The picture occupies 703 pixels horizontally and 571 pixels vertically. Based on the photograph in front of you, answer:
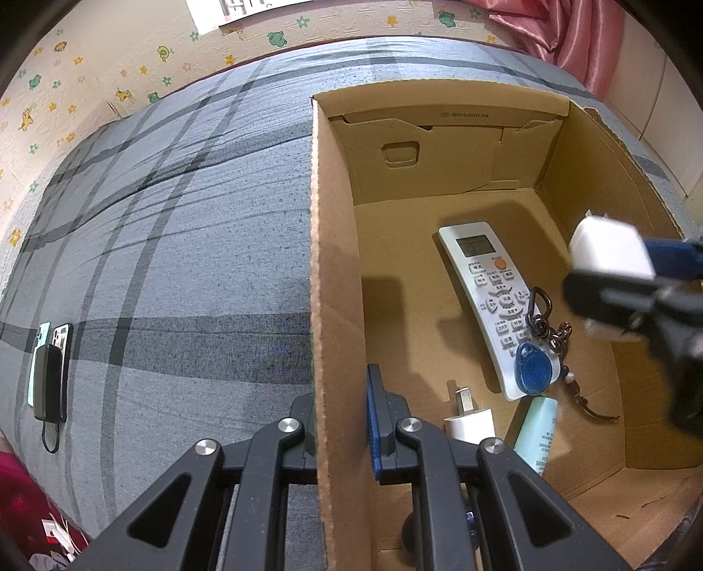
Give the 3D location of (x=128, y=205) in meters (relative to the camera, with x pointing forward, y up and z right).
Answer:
(0.324, 0.167, -0.369)

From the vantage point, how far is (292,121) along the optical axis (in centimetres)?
32.8

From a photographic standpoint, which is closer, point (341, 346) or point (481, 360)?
point (341, 346)

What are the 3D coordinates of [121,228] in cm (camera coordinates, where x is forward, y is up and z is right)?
(29.9, 11.7, -34.9)

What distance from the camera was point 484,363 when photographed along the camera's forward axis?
6.43 inches

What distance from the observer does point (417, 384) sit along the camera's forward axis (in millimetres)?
166

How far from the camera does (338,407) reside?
2.95 inches

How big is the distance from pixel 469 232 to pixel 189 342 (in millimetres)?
245

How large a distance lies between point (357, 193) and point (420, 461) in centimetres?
21.4

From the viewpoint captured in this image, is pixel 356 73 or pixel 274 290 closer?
pixel 274 290

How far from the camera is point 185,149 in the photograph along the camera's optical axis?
362 millimetres

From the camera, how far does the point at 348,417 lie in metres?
0.080

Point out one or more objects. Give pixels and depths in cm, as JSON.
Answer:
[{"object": "box", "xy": [338, 272], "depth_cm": 9.9}, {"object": "white remote", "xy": [491, 299], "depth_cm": 15.9}, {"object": "blue fob", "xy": [533, 374], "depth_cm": 12.7}, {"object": "pale teal tube", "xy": [535, 432], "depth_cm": 12.1}]

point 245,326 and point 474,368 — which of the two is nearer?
point 474,368

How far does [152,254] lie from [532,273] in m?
0.389

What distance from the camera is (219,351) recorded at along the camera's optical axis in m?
0.194

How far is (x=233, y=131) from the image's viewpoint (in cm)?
35.5

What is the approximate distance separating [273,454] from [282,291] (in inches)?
6.14
